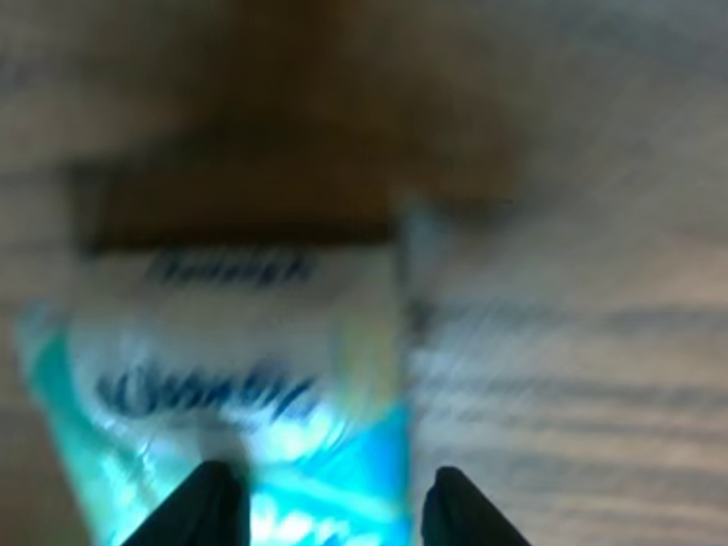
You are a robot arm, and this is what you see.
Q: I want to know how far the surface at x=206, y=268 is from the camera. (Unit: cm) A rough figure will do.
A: Estimated at 9 cm.
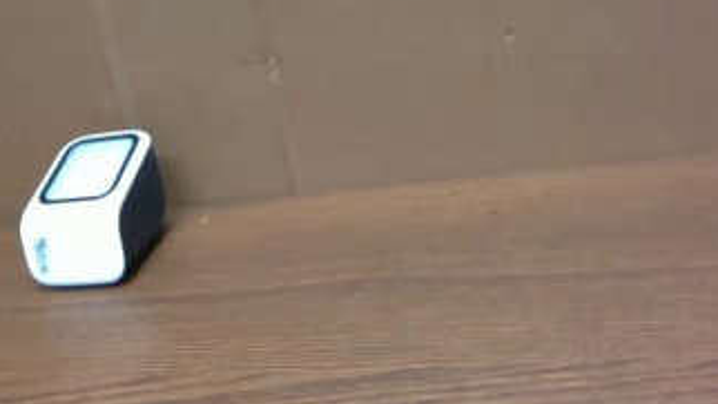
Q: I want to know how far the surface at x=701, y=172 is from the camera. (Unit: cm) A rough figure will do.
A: Estimated at 57 cm.
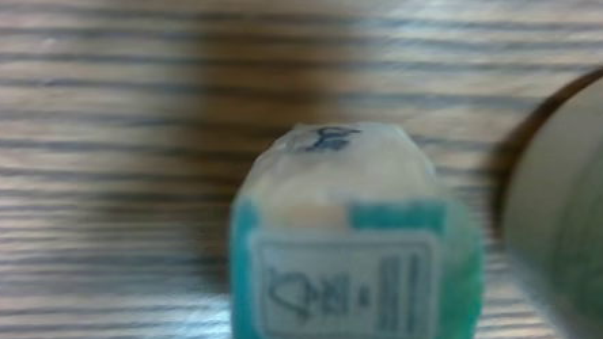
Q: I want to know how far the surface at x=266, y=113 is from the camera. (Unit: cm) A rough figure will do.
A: Estimated at 9 cm.
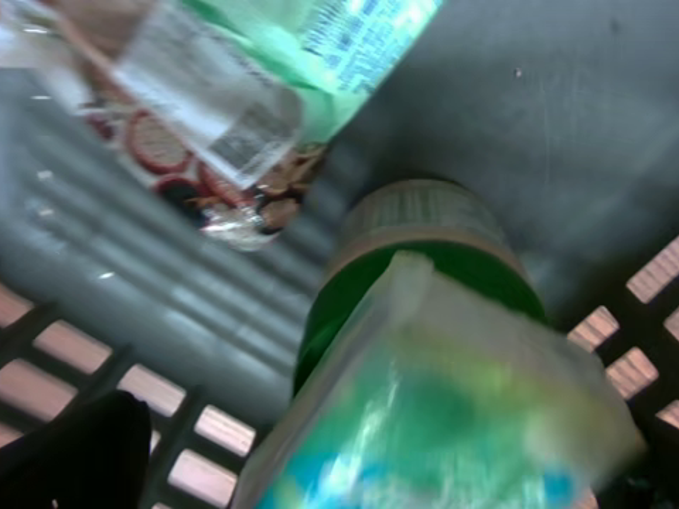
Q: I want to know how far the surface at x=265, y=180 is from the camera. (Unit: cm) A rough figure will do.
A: Estimated at 15 cm.
